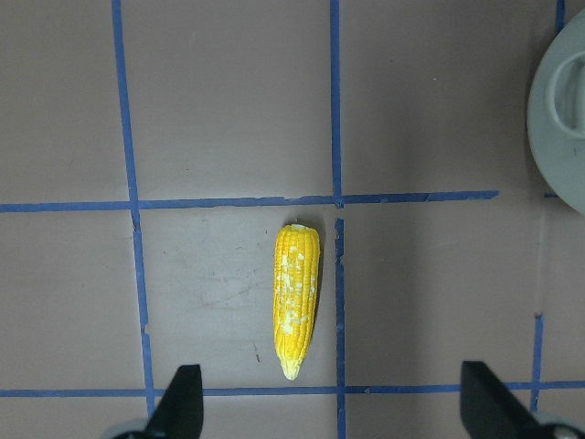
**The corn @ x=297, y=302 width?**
Somewhere near 0.048 m.

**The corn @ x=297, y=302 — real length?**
0.175 m.

